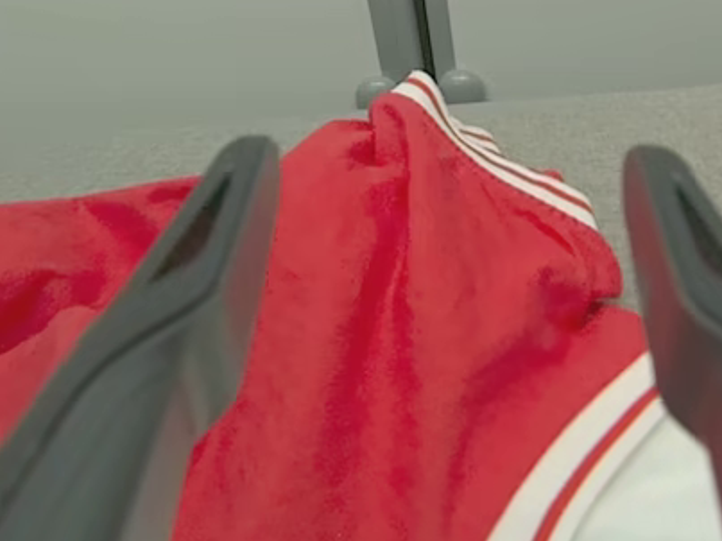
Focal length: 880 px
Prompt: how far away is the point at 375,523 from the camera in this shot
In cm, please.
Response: I'd say 22.2 centimetres.

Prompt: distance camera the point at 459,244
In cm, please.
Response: Around 26.1 centimetres.

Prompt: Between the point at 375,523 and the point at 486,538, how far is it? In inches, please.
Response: 1.0 inches or so.

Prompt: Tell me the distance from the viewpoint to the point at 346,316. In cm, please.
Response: 25.1 centimetres, roughly.

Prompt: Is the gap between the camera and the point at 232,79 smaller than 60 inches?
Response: yep

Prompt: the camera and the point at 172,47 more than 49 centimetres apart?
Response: yep

